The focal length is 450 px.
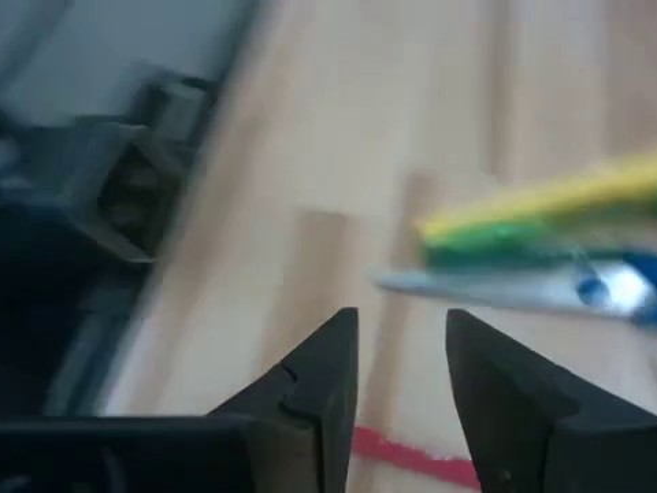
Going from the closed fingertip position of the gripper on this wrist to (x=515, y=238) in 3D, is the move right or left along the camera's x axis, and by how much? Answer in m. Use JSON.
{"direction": "right", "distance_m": 0.055}

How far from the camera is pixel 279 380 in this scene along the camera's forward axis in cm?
6.9

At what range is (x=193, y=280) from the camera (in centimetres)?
19.4

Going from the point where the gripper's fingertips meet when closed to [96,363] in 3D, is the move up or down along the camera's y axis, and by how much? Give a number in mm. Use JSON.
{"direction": "down", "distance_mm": 28}

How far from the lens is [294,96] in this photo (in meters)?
0.237

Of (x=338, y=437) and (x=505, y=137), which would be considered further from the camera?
(x=505, y=137)

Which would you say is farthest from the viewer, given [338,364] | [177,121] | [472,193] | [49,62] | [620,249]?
[49,62]

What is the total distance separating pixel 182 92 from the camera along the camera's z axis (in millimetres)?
227

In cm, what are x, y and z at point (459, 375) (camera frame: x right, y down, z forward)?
(2.8, 2.7, 9.2)

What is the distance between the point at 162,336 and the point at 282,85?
14.2cm

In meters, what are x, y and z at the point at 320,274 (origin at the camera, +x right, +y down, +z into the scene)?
(-0.003, 0.012, 0.186)

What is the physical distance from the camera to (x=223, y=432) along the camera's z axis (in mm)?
36

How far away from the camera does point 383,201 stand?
0.197 metres

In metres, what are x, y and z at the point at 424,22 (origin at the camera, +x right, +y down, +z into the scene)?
(0.055, -0.127, 0.248)

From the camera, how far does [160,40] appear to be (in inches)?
10.93

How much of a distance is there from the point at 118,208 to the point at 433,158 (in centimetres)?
13.3

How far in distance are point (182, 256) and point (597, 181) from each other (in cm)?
17.9

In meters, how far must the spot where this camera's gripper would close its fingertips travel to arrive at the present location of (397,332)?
0.063

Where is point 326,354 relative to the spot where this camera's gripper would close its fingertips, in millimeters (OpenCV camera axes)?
(-19, 0, -29)

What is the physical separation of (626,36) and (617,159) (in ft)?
0.271

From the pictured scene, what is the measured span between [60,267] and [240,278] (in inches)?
3.08

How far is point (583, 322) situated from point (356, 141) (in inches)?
4.99

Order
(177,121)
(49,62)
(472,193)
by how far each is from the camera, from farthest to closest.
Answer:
1. (49,62)
2. (177,121)
3. (472,193)

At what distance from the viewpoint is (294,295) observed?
0.601ft

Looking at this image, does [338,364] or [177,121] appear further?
[177,121]

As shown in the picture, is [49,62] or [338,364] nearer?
[338,364]

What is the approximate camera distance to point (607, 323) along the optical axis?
0.156 m
